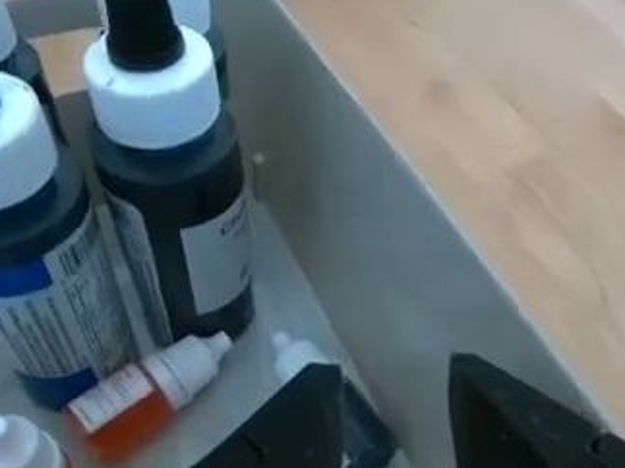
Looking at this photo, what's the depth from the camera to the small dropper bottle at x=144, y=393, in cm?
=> 17.2 centimetres
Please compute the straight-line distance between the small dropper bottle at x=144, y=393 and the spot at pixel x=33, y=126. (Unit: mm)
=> 80 millimetres
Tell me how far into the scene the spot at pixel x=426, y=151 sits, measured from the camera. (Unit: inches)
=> 10.7 inches
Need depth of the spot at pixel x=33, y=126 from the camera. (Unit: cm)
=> 12.6 centimetres
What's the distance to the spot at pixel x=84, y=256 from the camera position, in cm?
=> 14.6 centimetres
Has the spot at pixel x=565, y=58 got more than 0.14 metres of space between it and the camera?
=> yes
